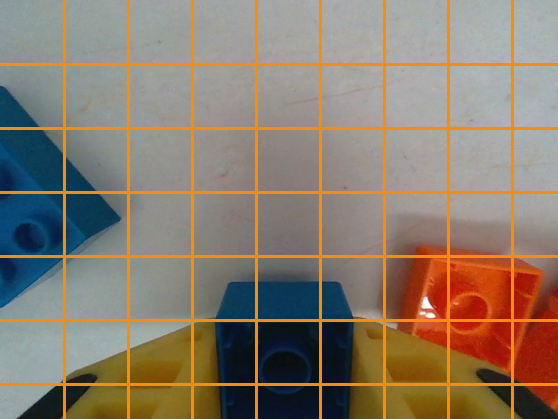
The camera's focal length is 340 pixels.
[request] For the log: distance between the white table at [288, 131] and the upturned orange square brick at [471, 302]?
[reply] 0.072 m.
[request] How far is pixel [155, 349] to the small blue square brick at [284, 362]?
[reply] 0.032 m.
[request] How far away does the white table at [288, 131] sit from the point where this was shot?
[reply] 0.096 m.
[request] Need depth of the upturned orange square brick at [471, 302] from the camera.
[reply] 0.098 m.
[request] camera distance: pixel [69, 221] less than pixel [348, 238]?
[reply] Yes.
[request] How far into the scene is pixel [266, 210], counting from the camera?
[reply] 0.101 m.
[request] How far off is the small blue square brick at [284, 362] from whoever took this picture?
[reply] 0.086 m.
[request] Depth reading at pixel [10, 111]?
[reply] 0.088 m.
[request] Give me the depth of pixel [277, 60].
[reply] 0.092 m.
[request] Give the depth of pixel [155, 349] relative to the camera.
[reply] 0.074 m.
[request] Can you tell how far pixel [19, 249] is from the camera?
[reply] 0.081 m.
